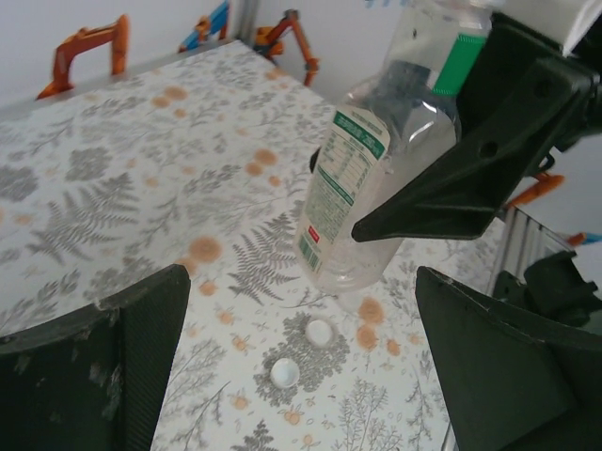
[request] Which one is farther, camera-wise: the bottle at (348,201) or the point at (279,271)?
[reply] The point at (279,271) sits farther back.
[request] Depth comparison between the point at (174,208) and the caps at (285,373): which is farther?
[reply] The point at (174,208) is further away.
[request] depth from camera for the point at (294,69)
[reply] 88.0cm.
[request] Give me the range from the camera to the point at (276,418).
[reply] Around 38.5cm.
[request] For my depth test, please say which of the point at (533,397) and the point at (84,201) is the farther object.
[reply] That would be the point at (84,201).
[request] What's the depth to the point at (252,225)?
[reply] About 53.0cm.
